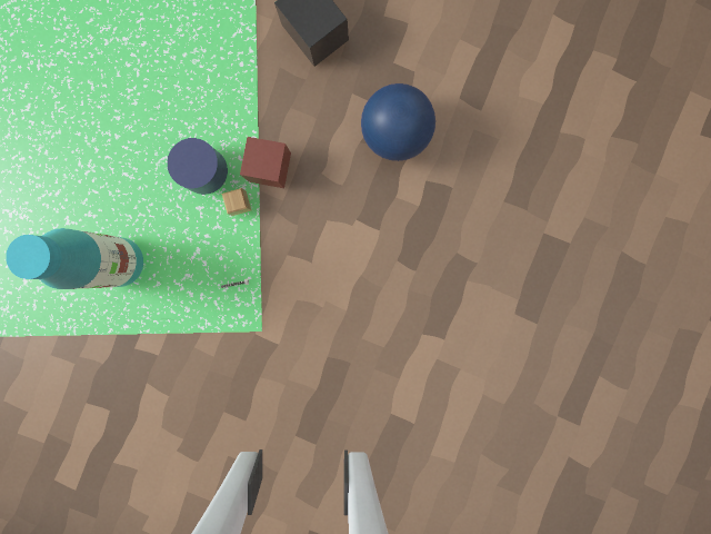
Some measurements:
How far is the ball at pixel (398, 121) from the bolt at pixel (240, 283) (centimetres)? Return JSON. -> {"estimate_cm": 19.7}
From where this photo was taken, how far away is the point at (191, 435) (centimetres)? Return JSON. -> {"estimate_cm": 45.7}
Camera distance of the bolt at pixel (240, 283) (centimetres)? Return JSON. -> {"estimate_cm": 45.3}
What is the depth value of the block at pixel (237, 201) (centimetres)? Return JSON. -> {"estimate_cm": 44.0}
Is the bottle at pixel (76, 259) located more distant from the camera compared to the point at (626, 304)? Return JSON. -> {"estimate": false}
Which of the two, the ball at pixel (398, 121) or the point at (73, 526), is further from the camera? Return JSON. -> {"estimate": "point at (73, 526)"}
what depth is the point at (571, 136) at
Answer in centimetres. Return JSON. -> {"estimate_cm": 45.5}
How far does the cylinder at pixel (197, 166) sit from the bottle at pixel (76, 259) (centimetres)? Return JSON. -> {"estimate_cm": 12.4}
